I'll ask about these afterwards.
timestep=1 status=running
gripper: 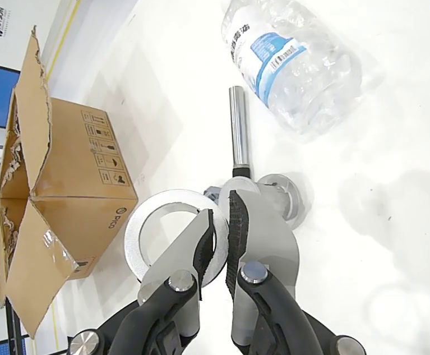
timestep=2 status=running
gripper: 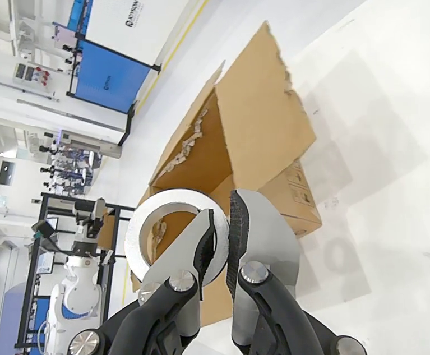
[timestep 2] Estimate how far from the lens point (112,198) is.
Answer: It's roughly 496.4 centimeters from the lens.
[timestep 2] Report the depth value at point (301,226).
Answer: Approximately 39.8 centimeters.
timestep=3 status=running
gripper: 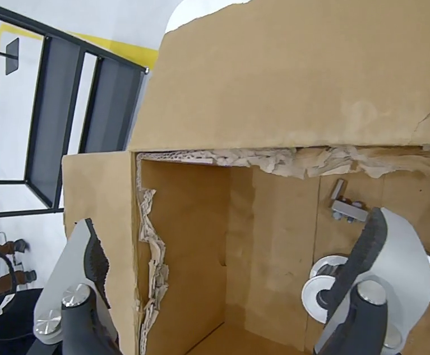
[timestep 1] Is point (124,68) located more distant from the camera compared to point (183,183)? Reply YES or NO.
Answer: YES
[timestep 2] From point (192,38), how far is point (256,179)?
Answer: Approximately 316.3 centimeters.
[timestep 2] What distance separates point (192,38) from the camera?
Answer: Maybe 308.2 centimeters.
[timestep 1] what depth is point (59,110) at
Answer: Point (59,110) sits about 49.3 centimeters away.
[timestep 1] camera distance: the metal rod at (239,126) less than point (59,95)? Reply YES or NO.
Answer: YES
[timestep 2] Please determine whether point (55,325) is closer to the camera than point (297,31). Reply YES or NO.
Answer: YES
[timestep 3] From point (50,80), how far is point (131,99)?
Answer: Roughly 34.2 centimeters.
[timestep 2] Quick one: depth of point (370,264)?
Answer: 32.8 centimeters, roughly.
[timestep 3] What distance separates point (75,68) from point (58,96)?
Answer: Around 15.5 centimeters.
